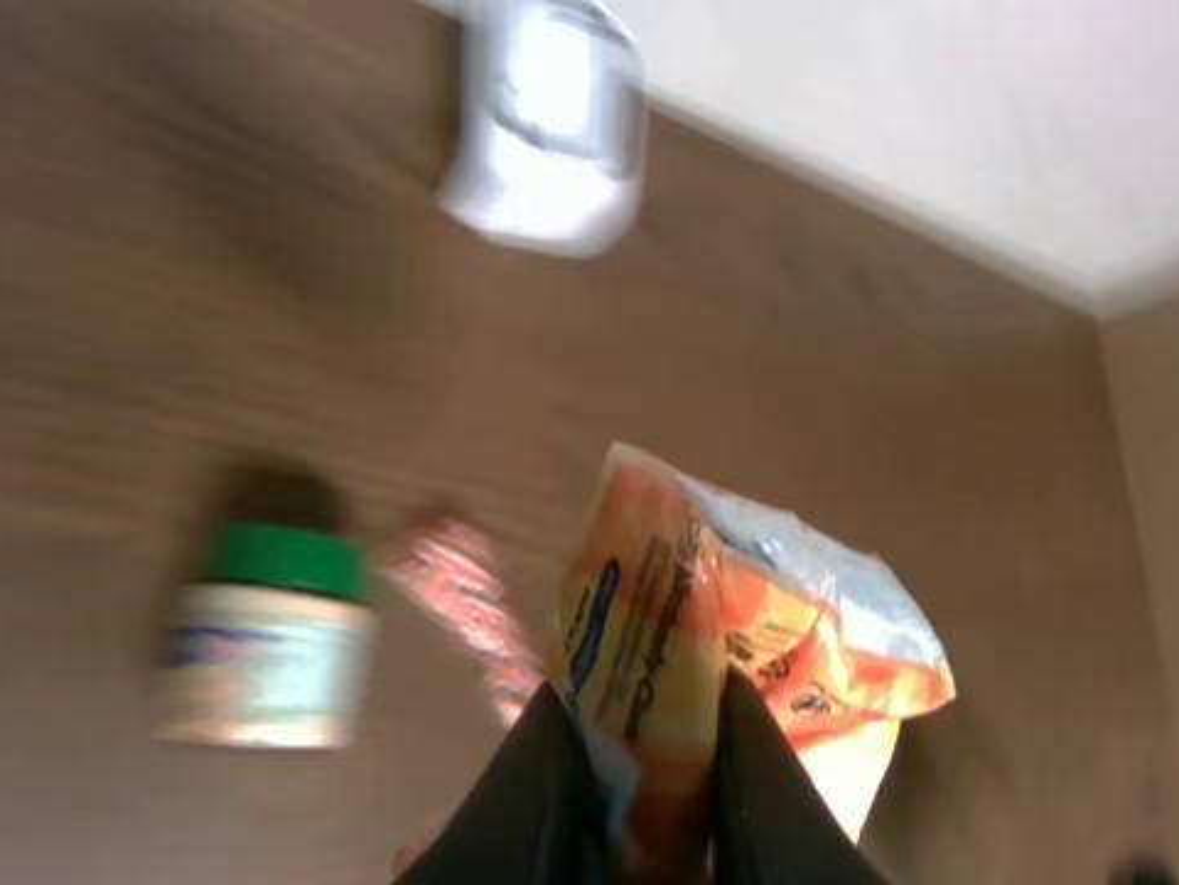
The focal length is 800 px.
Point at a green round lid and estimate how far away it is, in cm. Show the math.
Location: (264, 554)
Edge pixels: (211, 548), (360, 568)
Size in pixels = √((360 − 211)² + (568 − 548)²) = 150 px
True size ≈ 5.8 cm
Depth = focal length × true size ÷ size in pixels = 800 × 5.8 ÷ 150 = 30.9 cm
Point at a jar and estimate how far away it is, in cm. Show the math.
Location: (273, 628)
Edge pixels: (256, 745), (283, 528)
Size in pixels = √((283 − 256)² + (745 − 528)²) = 219 px
True size ≈ 8.2 cm
Depth = focal length × true size ÷ size in pixels = 800 × 8.2 ÷ 219 = 30.0 cm
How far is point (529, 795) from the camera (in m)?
0.07
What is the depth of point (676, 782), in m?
0.07
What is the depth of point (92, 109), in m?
0.37
